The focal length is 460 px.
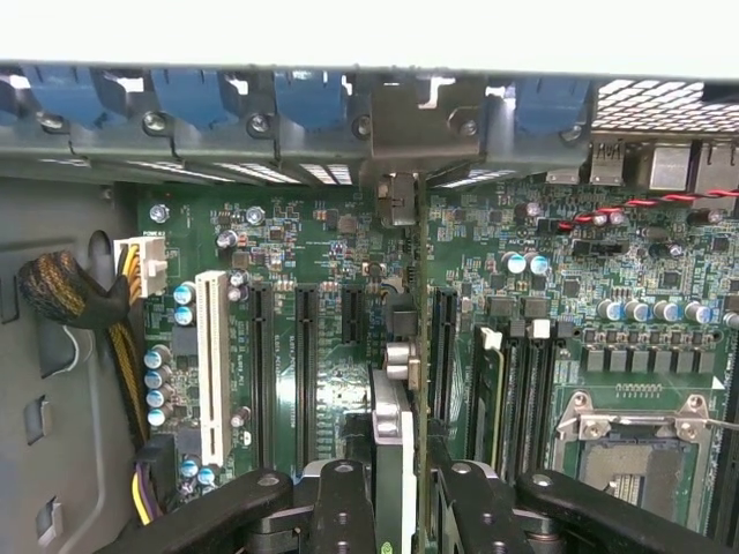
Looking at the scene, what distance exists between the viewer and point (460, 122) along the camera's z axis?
89mm

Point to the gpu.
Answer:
(395, 428)

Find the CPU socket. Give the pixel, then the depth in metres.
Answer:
(629, 456), 0.217 metres

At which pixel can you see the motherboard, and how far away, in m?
[325, 247], 0.201 m

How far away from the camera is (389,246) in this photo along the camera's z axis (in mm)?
202

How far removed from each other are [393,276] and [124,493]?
0.514 feet

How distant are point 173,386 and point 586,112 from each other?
19.7 cm

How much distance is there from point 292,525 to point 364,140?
8.0 centimetres

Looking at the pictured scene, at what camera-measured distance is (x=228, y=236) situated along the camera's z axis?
0.646 ft

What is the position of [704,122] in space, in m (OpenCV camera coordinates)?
(0.108, -0.051, 0.144)

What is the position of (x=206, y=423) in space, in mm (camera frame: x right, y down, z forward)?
(-72, 62, 200)

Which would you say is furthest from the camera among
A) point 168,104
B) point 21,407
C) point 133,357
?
point 133,357

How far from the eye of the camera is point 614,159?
18.3cm

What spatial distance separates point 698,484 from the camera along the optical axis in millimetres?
222

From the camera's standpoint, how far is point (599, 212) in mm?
176

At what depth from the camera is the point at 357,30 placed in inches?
1.89

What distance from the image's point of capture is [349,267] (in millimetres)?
203

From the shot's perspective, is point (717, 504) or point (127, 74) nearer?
point (127, 74)

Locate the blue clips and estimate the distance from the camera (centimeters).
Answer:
(306,99), 7.7 centimeters

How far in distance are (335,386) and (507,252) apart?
99 millimetres

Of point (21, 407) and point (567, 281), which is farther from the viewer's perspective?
point (567, 281)
